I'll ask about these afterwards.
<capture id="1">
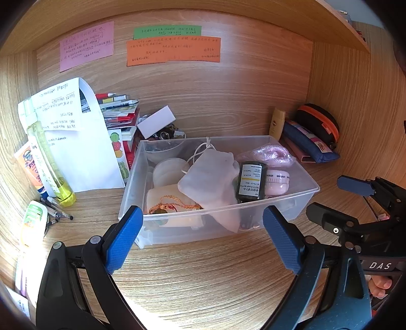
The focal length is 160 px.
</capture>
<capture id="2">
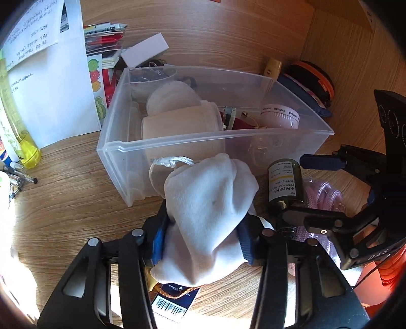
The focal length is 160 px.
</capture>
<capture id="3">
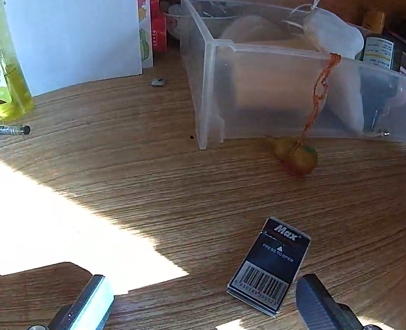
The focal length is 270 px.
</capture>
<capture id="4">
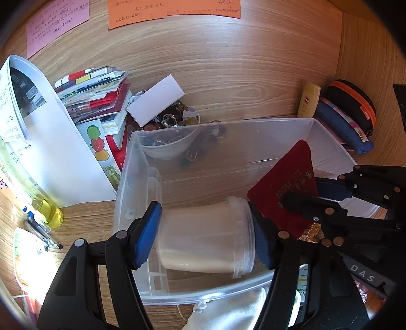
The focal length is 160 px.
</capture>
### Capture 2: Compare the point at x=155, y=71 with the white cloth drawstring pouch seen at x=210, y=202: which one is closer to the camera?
The white cloth drawstring pouch seen at x=210, y=202

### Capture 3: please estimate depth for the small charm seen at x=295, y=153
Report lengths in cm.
Approx. 16.5 cm

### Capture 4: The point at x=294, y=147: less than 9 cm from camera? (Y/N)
N

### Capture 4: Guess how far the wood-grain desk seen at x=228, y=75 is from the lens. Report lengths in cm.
Approx. 24.3 cm

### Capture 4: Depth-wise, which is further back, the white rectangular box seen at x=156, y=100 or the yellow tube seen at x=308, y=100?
The yellow tube

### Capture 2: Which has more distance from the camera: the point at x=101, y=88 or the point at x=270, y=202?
The point at x=101, y=88

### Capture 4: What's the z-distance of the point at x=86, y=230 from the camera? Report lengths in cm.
Approx. 15.4 cm

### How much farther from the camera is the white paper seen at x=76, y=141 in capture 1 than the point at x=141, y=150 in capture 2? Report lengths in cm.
11.1 cm

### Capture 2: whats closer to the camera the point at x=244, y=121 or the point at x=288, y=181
The point at x=288, y=181

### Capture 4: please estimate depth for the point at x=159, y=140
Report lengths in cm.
Approx. 17.8 cm

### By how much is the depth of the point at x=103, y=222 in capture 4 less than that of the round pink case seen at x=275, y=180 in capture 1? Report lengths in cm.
5.1 cm

